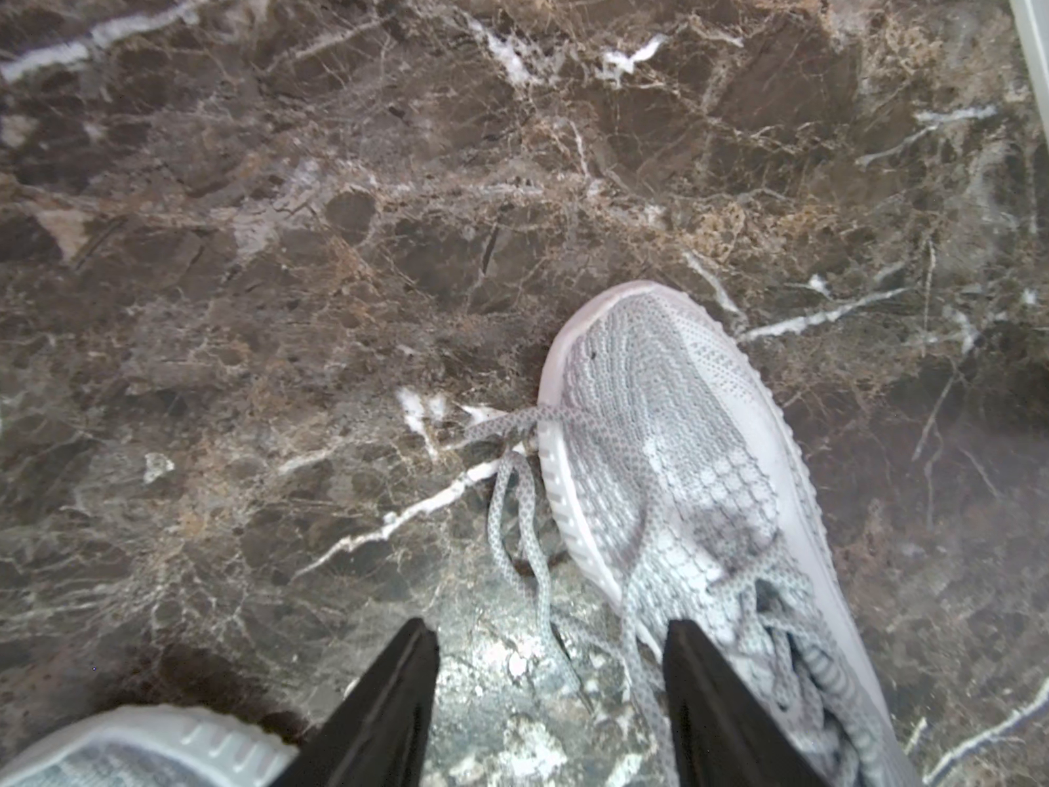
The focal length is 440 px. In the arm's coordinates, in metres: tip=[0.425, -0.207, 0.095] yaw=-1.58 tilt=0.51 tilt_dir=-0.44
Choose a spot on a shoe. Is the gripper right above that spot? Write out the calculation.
Shoe: at (130, 747)
Where the gripper would land: (505, 528)
Offset right in the image: about -0.113 m
Offset up in the image: about -0.046 m
Image right, in the arm's axes = (cos(yaw), sin(yaw)) = (cos(-1.58), sin(-1.58)) = (-0.009, -1.000)
Image up, in the arm's axes = (-sin(yaw), cos(yaw)) = (1.000, -0.009)
Move = offset right * image right + offset up * image up = -0.113 * (-0.009, -1.000) + (-0.046) * (1.000, -0.009) = (-0.045, 0.113) m
Target = tip + move = (0.425, -0.207) + (-0.045, 0.113) = (0.380, -0.094) m
Distance to move = sqrt((-0.045)^2 + 0.113^2) = 0.122 m
Lined up (within 0.02 m)? 0.122 >= 0.02, so no
